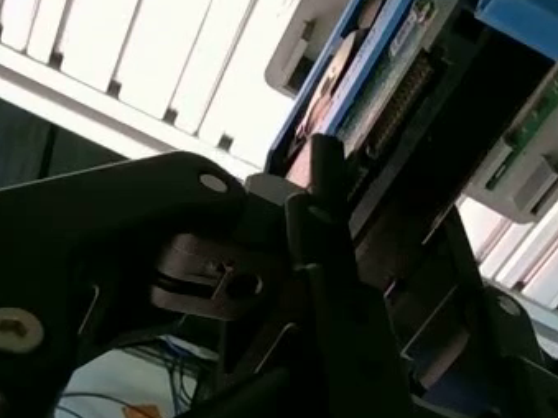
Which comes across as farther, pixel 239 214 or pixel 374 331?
pixel 239 214

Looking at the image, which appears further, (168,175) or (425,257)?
(425,257)

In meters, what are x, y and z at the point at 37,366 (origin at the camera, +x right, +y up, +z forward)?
(-0.025, -0.017, 0.070)

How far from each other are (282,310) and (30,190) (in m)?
0.04

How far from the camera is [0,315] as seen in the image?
74 millimetres

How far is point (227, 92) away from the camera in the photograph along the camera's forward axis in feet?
1.41

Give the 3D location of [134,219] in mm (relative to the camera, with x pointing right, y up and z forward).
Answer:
(-21, -2, 97)

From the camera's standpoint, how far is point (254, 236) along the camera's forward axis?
11.4cm

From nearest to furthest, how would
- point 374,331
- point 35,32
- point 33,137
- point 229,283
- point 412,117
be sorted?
point 374,331 → point 229,283 → point 412,117 → point 35,32 → point 33,137

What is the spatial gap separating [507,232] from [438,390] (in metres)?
0.36

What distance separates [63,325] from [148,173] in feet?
0.12

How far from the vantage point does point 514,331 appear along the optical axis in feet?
0.37

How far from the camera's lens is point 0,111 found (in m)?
1.37

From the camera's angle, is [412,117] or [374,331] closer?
[374,331]

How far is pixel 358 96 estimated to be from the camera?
6.99 inches

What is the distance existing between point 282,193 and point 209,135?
1.056ft

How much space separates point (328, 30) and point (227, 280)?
1.013ft

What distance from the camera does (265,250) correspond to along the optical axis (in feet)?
0.37

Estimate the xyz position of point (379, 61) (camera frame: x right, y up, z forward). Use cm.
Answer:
(2.6, 3.8, 17.0)

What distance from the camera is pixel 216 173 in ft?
0.38

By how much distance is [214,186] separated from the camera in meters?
0.11

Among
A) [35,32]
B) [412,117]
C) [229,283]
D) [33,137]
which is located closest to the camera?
[229,283]

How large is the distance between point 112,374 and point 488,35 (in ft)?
4.83
